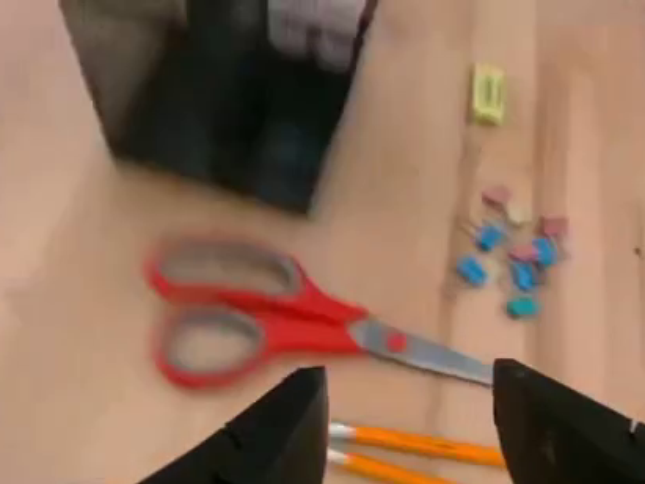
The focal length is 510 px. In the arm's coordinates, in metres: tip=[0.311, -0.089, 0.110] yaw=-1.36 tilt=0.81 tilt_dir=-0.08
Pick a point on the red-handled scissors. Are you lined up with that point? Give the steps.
Red-handled scissors: pixel (273, 316)
Spot straight below the gripper: (301, 447)
Offset right in the image ≈ -0.016 m
Offset up in the image ≈ 0.058 m
Image right, in the arm's axes = (cos(yaw), sin(yaw)) = (cos(-1.36), sin(-1.36)) = (0.209, -0.978)
Image up, in the arm's axes = (-sin(yaw), cos(yaw)) = (0.978, 0.209)
Move = offset right · image right + offset up · image up = -0.016 · (0.209, -0.978) + 0.058 · (0.978, 0.209) = (0.053, 0.028) m
New position = tip + move = (0.311, -0.089) + (0.053, 0.028) = (0.364, -0.061) m
Distance to move = √(0.053² + 0.028²) = 0.060 m
Lined up (within 0.02 m)? 0.060 ≥ 0.02, so no
